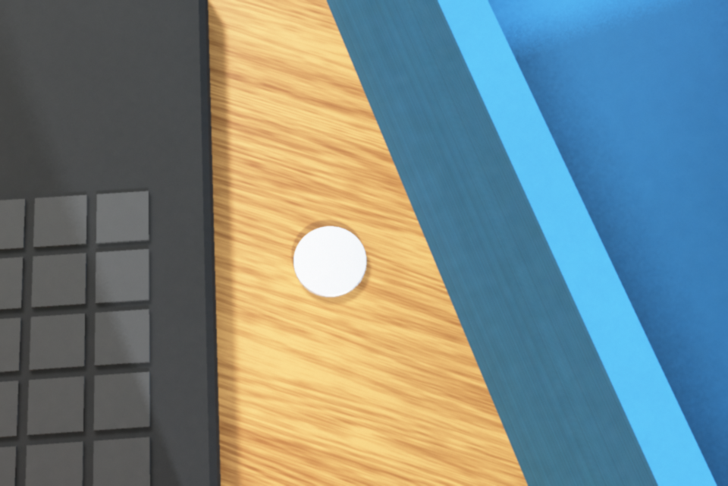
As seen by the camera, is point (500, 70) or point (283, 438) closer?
point (500, 70)

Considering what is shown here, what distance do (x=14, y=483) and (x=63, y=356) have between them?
3.8cm

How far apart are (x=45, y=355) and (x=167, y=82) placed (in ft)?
0.312

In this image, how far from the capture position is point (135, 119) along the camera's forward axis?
340mm

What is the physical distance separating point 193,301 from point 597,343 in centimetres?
14.9

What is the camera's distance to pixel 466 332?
1.070 ft

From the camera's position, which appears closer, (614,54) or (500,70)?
(500,70)

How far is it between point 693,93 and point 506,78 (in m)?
0.153

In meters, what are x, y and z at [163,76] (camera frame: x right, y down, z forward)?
(-0.065, -0.054, 0.345)

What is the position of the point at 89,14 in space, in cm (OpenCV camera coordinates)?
(-9.0, -7.5, 35.2)

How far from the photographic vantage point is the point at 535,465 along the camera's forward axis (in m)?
0.294

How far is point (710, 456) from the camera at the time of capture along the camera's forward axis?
31.5 centimetres

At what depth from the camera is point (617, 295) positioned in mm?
209

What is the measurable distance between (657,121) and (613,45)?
0.102 feet

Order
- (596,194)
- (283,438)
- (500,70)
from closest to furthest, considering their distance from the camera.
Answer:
(500,70) → (283,438) → (596,194)

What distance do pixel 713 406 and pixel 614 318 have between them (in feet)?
0.427

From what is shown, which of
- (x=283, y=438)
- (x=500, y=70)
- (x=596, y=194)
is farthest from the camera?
(x=596, y=194)

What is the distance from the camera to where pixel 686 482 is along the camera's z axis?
0.647ft

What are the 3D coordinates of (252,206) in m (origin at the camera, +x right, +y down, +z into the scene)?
(-0.036, -0.012, 0.343)

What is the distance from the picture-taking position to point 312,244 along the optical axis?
337 millimetres

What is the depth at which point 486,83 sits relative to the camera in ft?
0.735

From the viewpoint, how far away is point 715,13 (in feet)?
1.196
